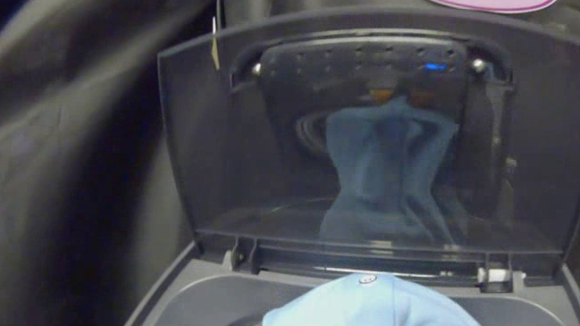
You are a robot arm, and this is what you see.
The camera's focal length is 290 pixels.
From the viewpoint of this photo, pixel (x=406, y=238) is 24 centimetres away.
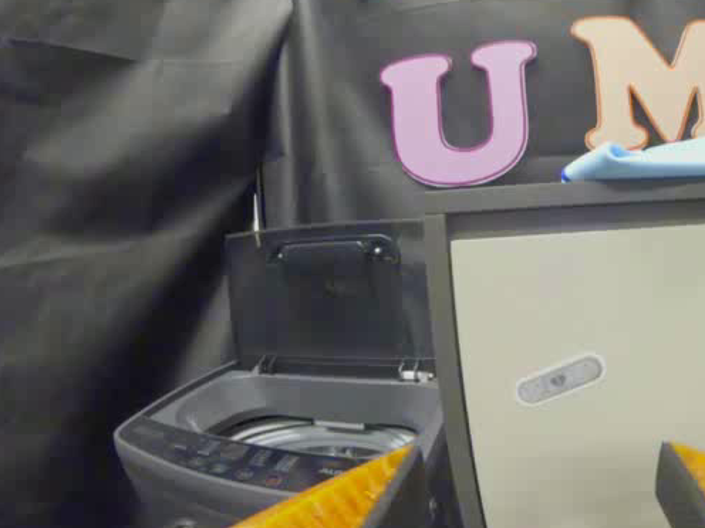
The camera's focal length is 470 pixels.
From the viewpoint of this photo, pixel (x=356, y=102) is 88 centimetres away.
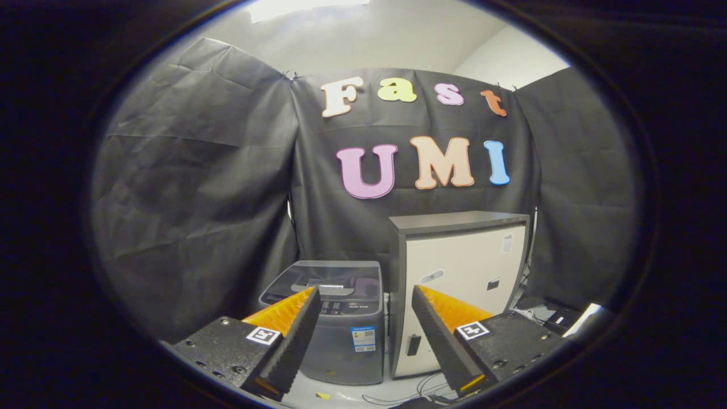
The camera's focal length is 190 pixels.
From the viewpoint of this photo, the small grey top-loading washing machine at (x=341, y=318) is 39 centimetres away.
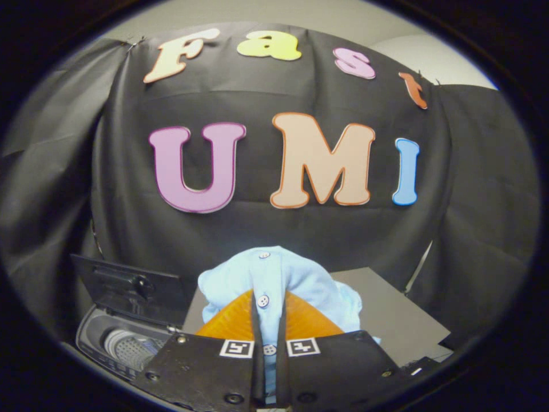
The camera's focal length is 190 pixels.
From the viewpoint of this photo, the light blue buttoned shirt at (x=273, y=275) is 14 centimetres away.
